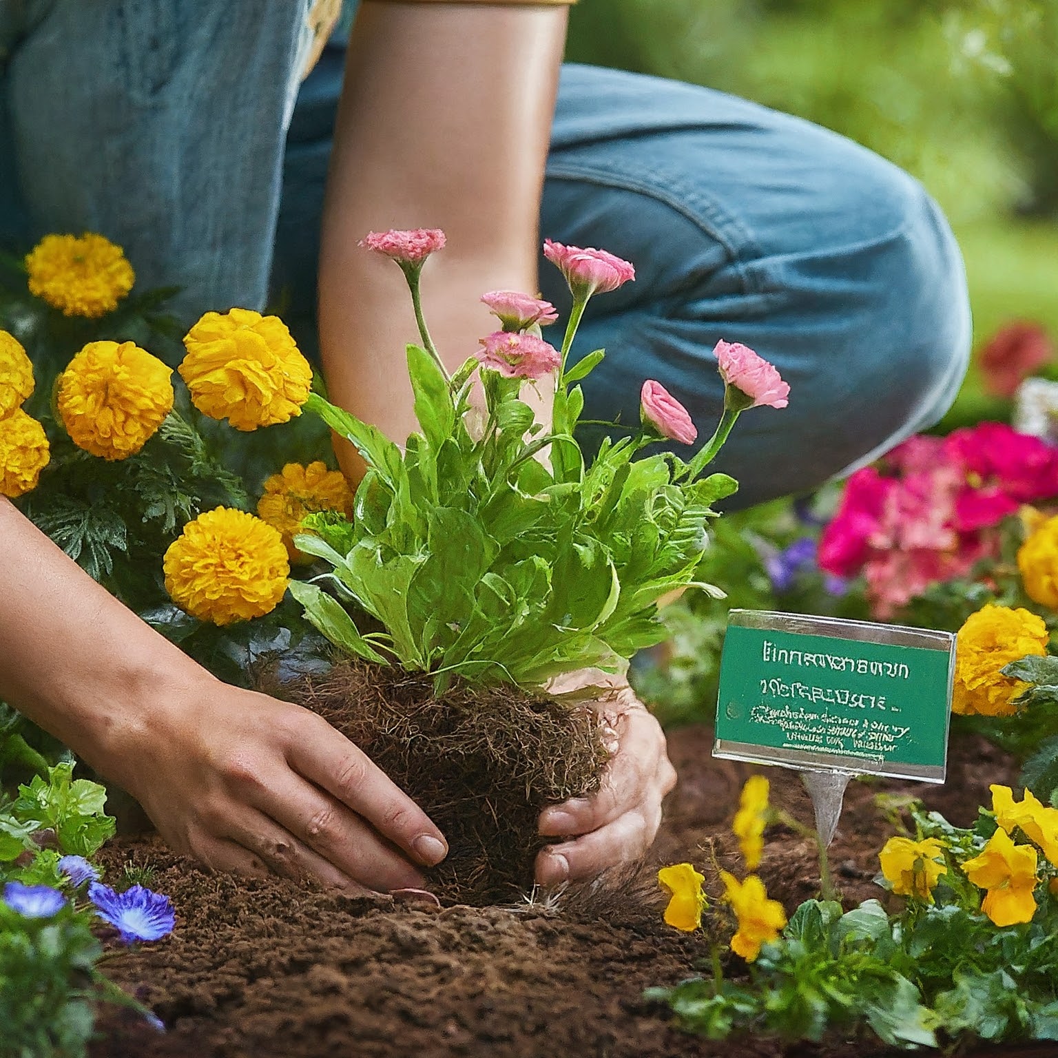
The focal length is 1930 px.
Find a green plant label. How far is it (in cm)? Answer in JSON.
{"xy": [836, 694], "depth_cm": 103.8}
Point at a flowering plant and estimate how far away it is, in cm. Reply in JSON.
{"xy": [511, 508], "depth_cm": 102.0}
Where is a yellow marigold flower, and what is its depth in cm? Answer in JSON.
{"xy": [246, 369], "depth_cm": 107.6}
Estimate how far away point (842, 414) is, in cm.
142.3
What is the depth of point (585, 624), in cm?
102.3
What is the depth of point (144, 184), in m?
1.253
